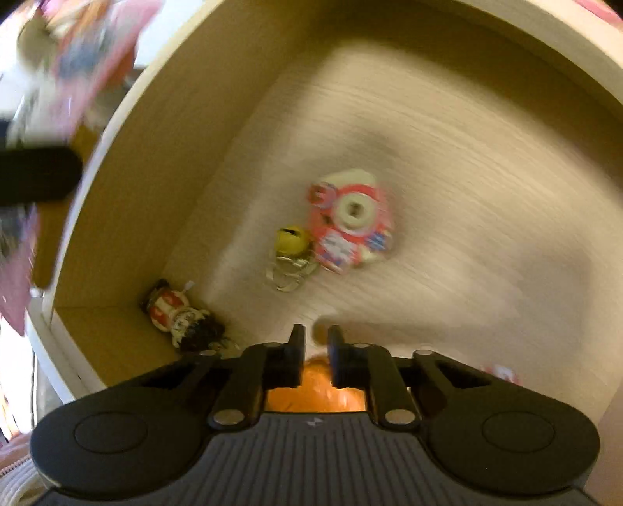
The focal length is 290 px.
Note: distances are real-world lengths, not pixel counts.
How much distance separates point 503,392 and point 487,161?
5.23 inches

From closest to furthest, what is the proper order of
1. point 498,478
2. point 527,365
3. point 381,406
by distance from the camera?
point 498,478 → point 381,406 → point 527,365

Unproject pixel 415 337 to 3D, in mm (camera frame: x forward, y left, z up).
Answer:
(148, -53, -38)

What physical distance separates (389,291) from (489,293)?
0.056m

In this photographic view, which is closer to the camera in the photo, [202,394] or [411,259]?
[202,394]

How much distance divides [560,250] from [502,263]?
4.5cm

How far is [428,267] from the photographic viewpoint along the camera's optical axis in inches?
5.75

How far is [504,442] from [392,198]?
0.132 meters

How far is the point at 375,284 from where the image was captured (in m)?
0.153

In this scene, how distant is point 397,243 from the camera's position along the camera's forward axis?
0.493ft

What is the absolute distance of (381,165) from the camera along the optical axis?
153mm

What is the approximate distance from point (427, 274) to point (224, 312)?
12.2cm

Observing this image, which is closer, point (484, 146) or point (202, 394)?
point (202, 394)

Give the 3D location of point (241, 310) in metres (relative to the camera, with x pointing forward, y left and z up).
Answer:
(0.171, 0.046, -0.026)

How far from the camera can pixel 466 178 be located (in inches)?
5.55

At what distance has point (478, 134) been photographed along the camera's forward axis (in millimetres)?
138

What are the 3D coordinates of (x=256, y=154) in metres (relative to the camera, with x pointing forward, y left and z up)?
(0.171, 0.039, 0.072)

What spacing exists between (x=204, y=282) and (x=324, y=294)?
0.079 m

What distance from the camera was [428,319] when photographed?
0.146 meters

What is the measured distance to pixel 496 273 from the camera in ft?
0.449

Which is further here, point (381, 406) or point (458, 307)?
point (458, 307)

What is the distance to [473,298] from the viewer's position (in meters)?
0.140

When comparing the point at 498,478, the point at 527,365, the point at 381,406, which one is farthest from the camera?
the point at 527,365
